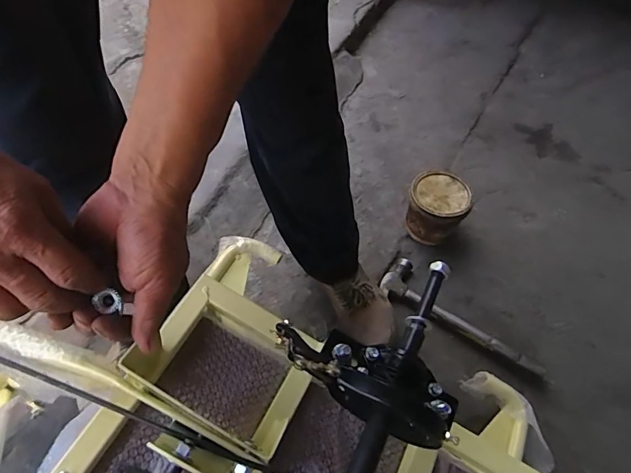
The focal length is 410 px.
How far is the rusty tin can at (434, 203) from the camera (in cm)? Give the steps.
Opposite edges: (435, 170), (435, 245)
Actual size across the line of sight ≈ 15.8 cm
Apparent size = 245 - 170 = 75 px
Distance = focal length * actual size / apparent size = 410 * 15.8 / 75 = 86.4 cm
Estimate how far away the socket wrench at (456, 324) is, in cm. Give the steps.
Opposite edges: (394, 260), (541, 377)
Actual size across the line of sight ≈ 35.9 cm
Apparent size = sqrt((541 - 394)^2 + (377 - 260)^2) = 188 px
Distance = focal length * actual size / apparent size = 410 * 35.9 / 188 = 78.3 cm
